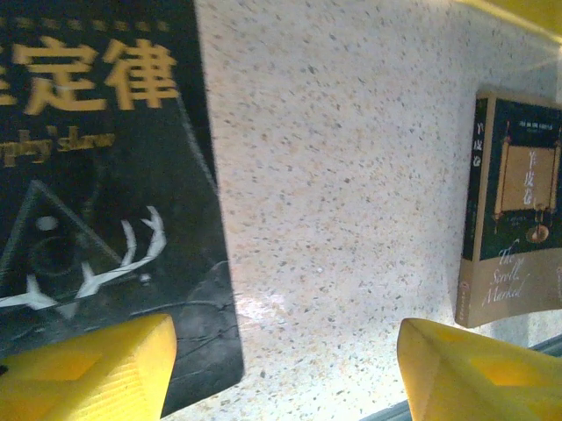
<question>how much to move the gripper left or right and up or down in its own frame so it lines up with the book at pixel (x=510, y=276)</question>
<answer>Right: 0.216 metres, down: 0.132 metres.</answer>
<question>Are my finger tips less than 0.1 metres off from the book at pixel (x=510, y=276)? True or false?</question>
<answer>False.</answer>
